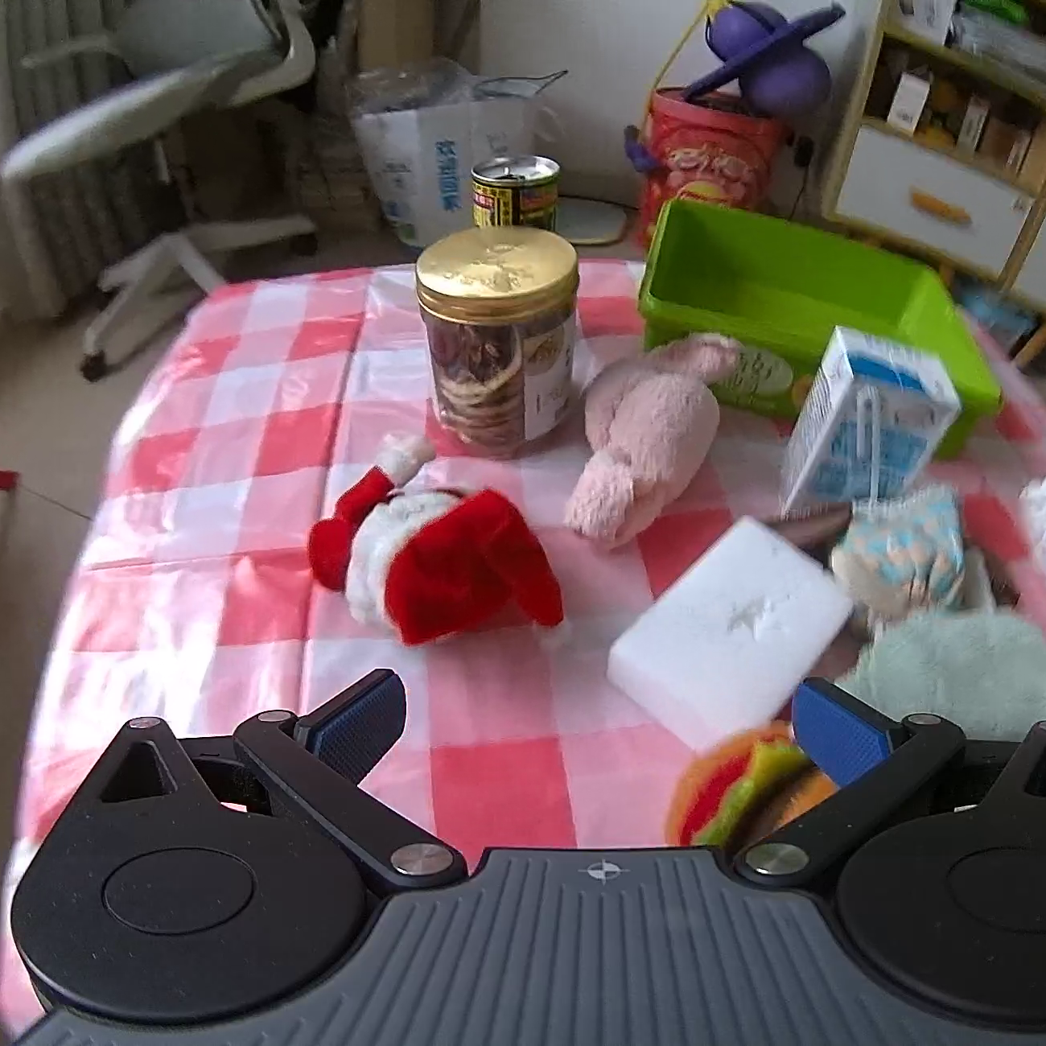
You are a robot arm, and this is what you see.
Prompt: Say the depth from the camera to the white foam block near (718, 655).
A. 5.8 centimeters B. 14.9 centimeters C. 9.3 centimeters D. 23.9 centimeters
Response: D

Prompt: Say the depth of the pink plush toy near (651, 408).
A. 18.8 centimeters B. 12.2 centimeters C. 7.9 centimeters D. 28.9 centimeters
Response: D

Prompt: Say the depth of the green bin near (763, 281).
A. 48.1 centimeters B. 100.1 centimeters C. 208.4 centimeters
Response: A

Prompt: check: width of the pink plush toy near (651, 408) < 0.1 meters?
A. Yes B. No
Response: A

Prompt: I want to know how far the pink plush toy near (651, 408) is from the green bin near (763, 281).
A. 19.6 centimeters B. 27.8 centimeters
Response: B

